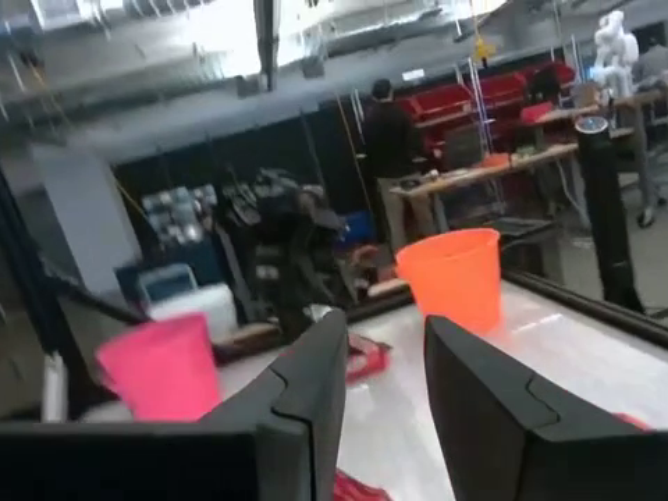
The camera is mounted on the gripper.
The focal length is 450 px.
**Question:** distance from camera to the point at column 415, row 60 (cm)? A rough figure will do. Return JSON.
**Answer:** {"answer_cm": 404}

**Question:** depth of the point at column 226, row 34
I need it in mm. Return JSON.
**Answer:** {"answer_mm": 3475}

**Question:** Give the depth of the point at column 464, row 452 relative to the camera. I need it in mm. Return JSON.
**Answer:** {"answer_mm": 79}

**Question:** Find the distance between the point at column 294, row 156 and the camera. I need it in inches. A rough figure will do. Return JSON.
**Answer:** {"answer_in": 154}

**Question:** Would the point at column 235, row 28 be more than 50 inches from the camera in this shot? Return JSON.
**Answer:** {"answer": true}

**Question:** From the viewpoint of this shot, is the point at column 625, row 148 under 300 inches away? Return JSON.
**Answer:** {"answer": true}

